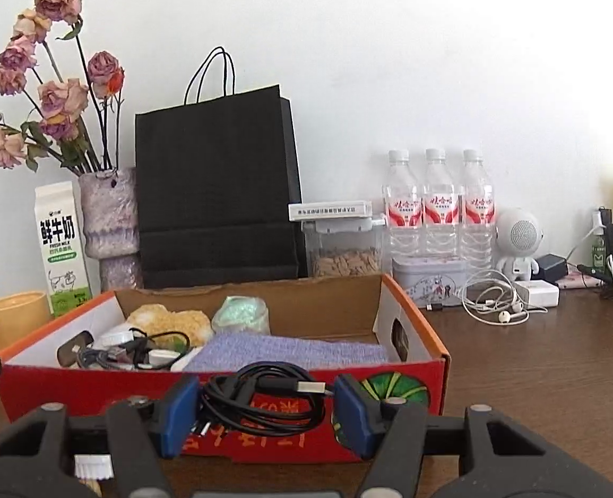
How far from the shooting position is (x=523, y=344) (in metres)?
0.38

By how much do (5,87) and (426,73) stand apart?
0.73m

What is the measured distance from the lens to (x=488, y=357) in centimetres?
35.9

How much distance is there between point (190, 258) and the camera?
59.4 cm

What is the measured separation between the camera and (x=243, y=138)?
55.8 centimetres

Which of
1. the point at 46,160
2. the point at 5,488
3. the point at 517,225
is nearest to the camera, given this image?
the point at 5,488

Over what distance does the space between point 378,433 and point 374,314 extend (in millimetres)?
355

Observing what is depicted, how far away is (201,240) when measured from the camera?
587mm

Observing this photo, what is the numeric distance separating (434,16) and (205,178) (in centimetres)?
49.8

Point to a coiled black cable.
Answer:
(261,405)

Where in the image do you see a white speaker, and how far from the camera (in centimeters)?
(519,238), 57.0 centimeters

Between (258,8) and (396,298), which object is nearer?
(396,298)

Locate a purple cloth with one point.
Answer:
[288, 352]

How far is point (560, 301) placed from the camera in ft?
1.64

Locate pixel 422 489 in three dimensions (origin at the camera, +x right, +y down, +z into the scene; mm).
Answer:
(71, 136, 191)

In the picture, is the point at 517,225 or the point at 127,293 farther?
the point at 517,225

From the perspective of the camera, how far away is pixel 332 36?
623 millimetres

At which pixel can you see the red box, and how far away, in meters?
[437, 374], 0.209 meters

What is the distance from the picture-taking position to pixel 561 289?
56.1 centimetres

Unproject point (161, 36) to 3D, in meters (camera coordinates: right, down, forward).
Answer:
(-0.268, -0.422, 0.654)

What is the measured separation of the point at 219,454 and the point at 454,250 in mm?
494

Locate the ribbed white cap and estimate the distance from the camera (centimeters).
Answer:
(93, 466), 18.7 centimeters
